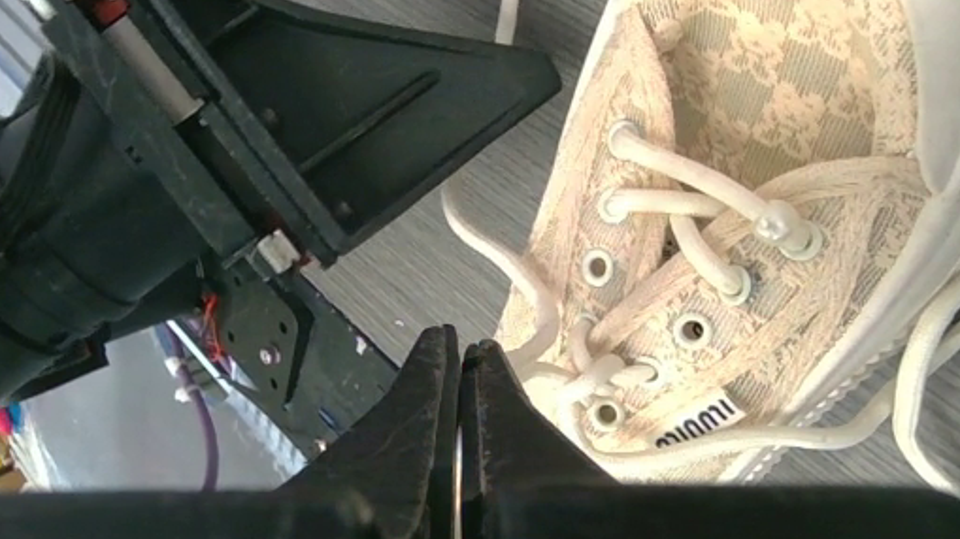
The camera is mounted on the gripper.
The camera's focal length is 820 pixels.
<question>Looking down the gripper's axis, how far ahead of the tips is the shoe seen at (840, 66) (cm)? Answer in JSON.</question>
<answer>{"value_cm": 5}</answer>
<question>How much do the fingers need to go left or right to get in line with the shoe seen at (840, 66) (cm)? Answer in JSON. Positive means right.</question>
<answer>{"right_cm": 7}</answer>
